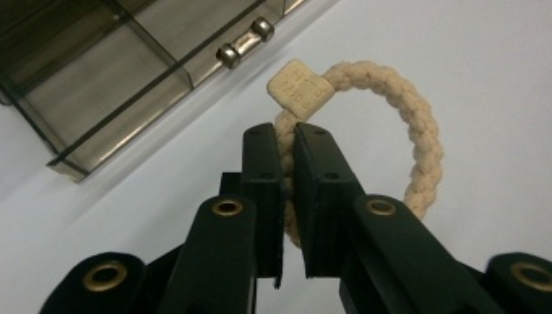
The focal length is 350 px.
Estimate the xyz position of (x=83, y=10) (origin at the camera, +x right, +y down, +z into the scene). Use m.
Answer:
(-0.114, -0.087, 0.206)

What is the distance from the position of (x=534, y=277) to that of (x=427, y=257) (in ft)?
0.060

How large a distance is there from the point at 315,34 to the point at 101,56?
0.129 metres

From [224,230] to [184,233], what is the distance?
0.112m

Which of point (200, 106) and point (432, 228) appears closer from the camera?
point (432, 228)

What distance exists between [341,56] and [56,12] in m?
0.165

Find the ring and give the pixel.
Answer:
[395, 127]

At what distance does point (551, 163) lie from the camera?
19.0 cm

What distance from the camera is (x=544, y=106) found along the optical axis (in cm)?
20.3

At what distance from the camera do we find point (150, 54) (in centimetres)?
20.7

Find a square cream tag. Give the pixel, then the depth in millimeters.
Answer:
[301,90], 99 millimeters

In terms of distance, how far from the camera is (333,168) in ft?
0.280

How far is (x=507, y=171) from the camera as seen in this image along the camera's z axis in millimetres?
188

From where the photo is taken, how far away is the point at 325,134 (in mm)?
103

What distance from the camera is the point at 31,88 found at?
194 mm

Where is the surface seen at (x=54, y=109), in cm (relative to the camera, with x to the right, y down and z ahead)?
(-12.4, -2.6, 19.2)

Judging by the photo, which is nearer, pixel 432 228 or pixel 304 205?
pixel 304 205

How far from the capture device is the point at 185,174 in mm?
184

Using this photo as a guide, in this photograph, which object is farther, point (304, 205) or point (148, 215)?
point (148, 215)
